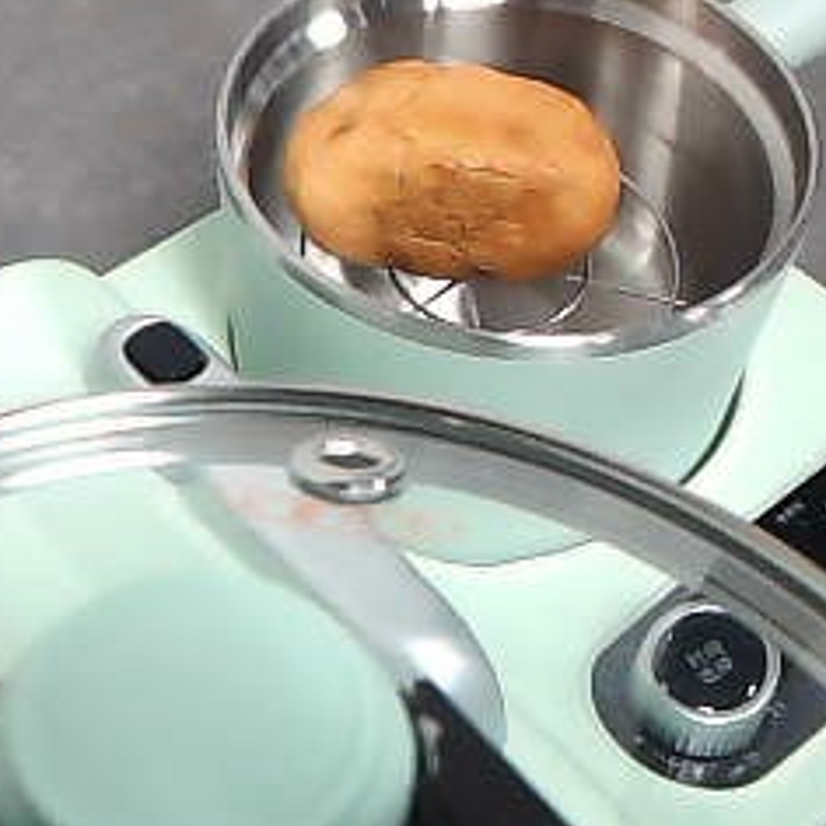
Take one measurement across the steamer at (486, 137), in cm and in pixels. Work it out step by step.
Actual size ≈ 15.5 cm
Edge pixels: (224, 73), (805, 215)
Size in the image = √((805 − 224)² + (215 − 73)²) = 598 px
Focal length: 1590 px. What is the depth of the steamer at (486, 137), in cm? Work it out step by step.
Depth = focal length × actual size ÷ size in the image = 1590 × 15.5 ÷ 598 = 41.2 cm
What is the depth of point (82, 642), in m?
0.116
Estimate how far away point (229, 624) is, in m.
0.117
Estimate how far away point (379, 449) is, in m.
0.188
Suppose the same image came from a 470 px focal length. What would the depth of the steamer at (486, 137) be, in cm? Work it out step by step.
Depth = focal length × actual size ÷ size in the image = 470 × 15.5 ÷ 598 = 12.2 cm
